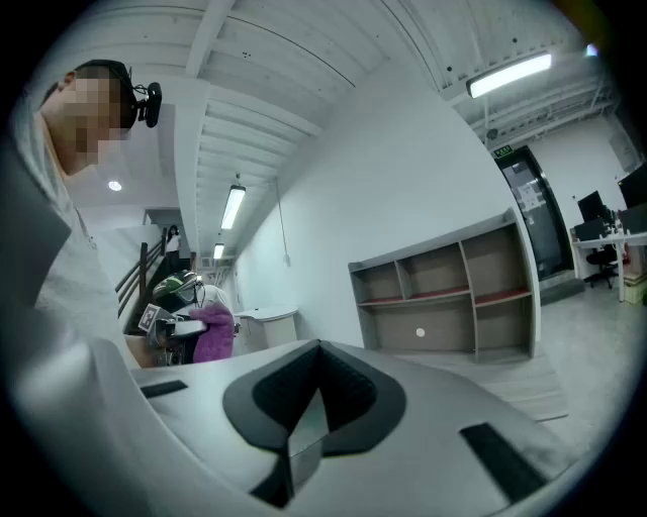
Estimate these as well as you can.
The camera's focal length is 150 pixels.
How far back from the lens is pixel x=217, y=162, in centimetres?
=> Approximately 150.0 cm.
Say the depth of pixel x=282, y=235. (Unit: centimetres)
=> I'd estimate 191.1 cm.
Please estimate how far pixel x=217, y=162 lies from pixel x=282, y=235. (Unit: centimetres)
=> The distance is about 128.7 cm.
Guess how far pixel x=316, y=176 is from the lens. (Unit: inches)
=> 55.6 in or so.
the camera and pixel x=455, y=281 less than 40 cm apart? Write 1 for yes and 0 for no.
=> 0
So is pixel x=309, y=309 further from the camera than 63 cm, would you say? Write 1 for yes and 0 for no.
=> 1
